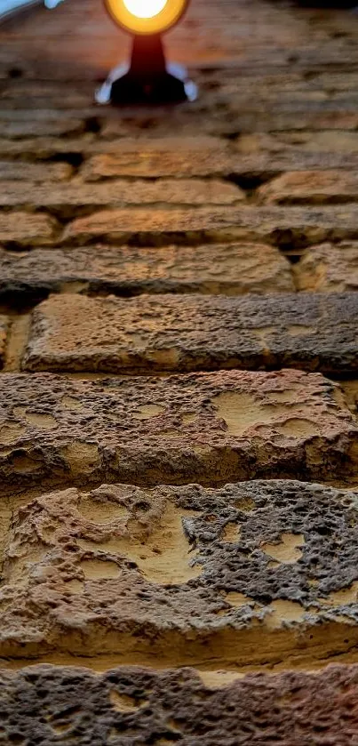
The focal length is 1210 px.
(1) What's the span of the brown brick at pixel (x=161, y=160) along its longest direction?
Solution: 0.21 m
